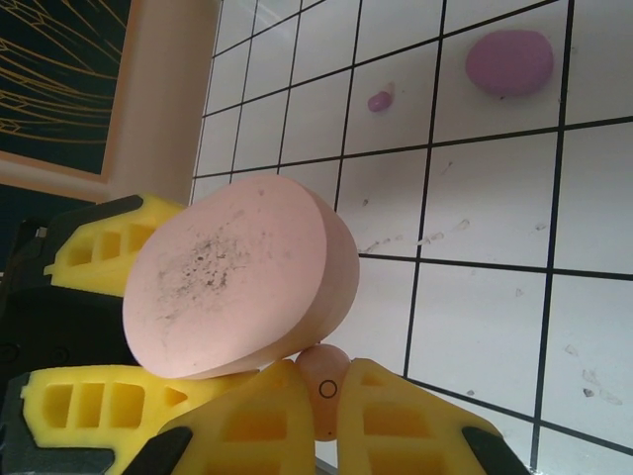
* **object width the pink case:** 0.040m.
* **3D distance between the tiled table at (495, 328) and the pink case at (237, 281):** 0.256m.
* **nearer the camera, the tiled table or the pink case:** The pink case.
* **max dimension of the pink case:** 0.059m.
